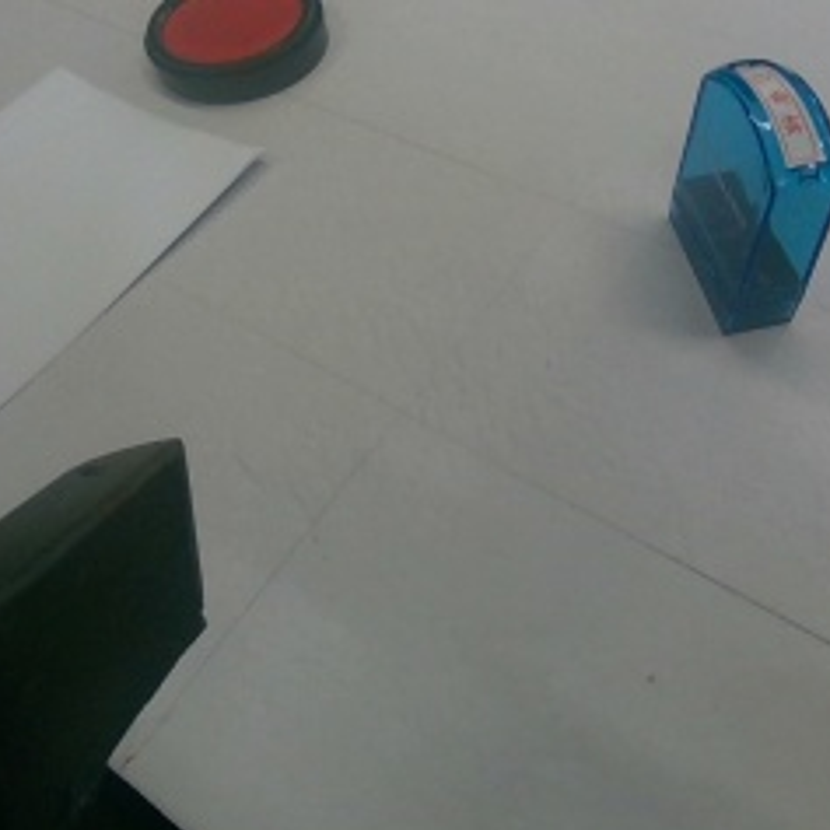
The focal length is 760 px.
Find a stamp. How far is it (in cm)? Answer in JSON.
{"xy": [758, 194], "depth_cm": 18.0}
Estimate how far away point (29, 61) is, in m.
0.31
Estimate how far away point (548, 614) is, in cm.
18.0
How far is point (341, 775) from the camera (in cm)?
16.5
